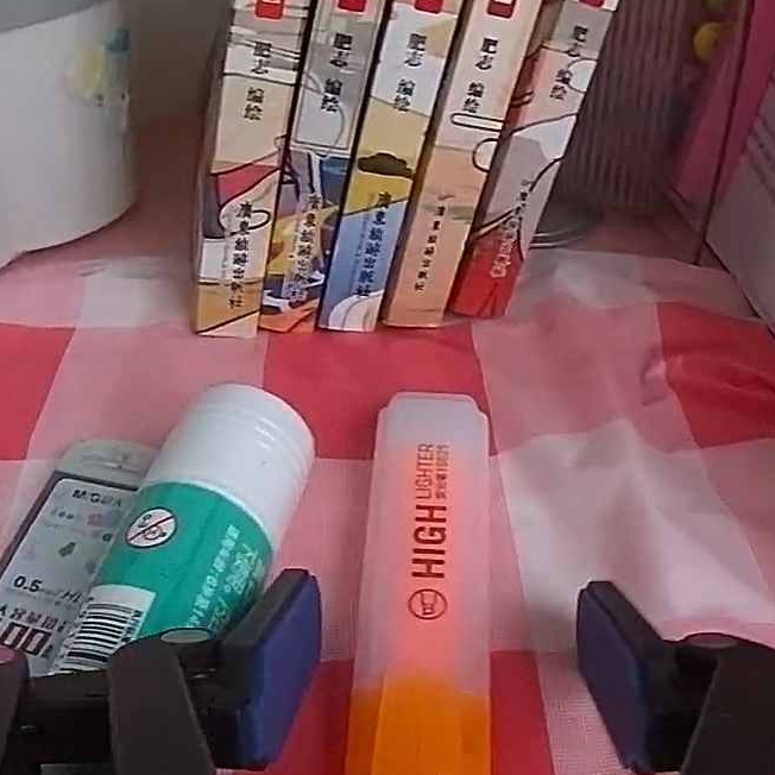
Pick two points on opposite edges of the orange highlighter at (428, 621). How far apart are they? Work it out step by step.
Actual size ~ 2.3 cm
Edge pixels: (359, 621), (489, 621)
Size in the image = 489 - 359 = 130 px
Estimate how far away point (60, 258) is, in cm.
26.0
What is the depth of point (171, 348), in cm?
22.8
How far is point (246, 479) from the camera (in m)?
0.16
